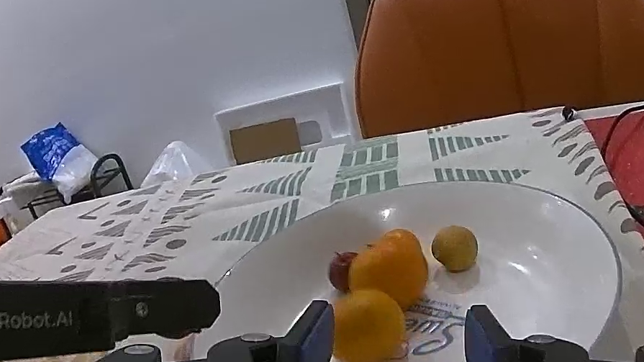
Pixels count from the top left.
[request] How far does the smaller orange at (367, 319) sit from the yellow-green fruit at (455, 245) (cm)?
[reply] 7.9
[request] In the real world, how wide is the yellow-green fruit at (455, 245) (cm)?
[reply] 2.6
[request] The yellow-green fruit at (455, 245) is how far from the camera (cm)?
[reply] 29.3
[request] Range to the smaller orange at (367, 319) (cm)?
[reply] 23.4
